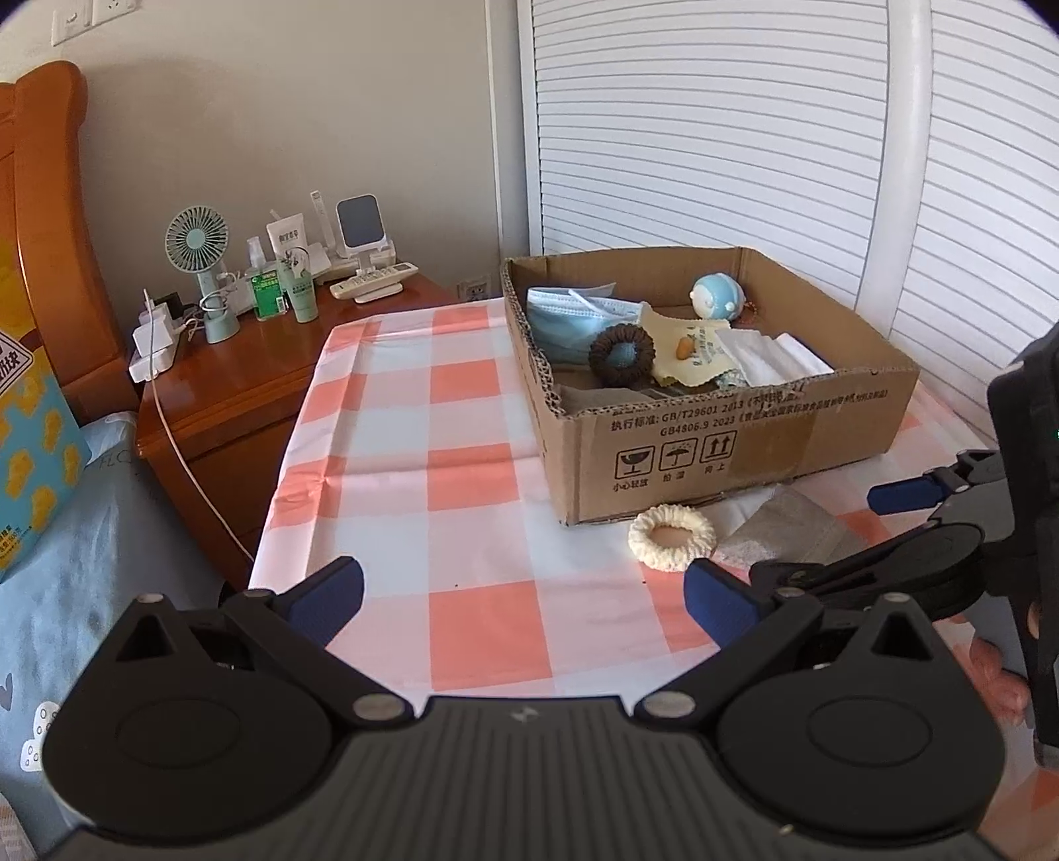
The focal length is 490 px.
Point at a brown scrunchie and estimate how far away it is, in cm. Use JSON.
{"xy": [612, 375], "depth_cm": 33.3}
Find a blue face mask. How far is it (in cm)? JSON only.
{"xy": [568, 321], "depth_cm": 34.3}
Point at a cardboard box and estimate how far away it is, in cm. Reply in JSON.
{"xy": [612, 461], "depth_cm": 24.1}
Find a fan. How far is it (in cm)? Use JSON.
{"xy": [196, 237], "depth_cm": 55.9}
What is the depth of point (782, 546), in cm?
23.7
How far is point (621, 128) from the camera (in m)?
0.693
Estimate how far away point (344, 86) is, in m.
0.689
